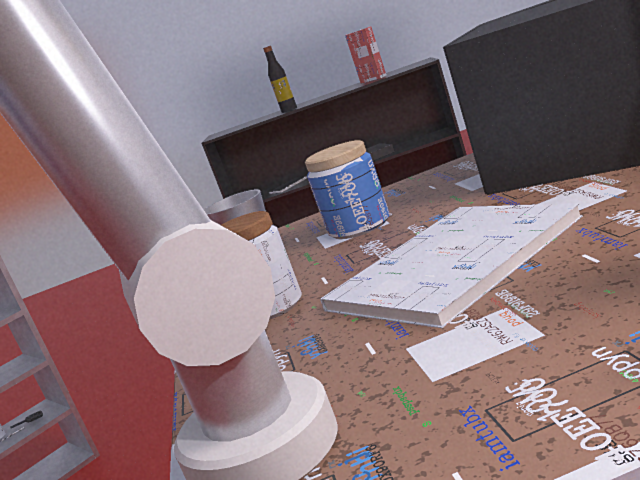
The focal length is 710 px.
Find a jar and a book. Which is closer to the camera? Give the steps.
Jar: at (347, 190), depth ≈ 89.5 cm
Book: at (451, 263), depth ≈ 67.9 cm
Comparison: 67.9 < 89.5
Answer: book
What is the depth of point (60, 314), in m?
4.20
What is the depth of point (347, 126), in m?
2.65
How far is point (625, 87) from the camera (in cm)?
77.7
